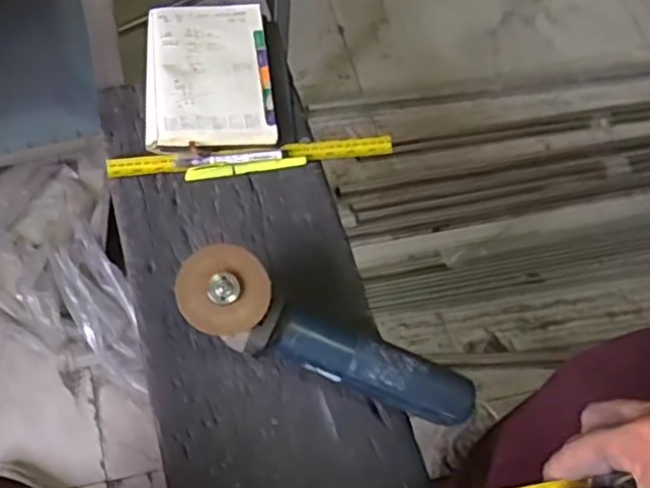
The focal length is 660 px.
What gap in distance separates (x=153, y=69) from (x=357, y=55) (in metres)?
0.671

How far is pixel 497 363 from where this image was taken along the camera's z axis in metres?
1.160

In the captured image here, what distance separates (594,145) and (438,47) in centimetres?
35.1

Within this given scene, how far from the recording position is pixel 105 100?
2.514 feet

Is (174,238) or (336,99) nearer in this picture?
(174,238)

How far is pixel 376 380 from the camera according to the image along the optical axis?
2.097 feet

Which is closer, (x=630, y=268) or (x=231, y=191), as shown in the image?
(x=231, y=191)

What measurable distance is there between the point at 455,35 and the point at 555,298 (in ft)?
1.883

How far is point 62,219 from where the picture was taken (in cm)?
109.7

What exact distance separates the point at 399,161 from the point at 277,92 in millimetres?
512

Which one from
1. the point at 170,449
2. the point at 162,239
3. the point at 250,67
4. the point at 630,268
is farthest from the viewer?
the point at 630,268

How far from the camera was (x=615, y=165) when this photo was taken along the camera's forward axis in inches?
53.02

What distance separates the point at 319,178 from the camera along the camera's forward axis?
31.01 inches

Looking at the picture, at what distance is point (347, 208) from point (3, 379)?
0.667 meters

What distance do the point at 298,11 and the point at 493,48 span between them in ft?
1.315

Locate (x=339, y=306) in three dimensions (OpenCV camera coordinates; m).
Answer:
(0.012, 0.067, 0.720)

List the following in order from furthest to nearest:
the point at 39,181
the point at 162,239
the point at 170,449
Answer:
1. the point at 39,181
2. the point at 162,239
3. the point at 170,449

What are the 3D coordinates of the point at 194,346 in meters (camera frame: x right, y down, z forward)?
(-0.138, 0.109, 0.678)

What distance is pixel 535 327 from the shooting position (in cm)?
120.0

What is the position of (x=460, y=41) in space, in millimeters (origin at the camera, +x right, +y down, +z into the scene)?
(263, -414, 1431)

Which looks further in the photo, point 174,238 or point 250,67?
point 250,67

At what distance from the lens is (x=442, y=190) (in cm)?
128.0

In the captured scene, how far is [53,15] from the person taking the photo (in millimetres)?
1073
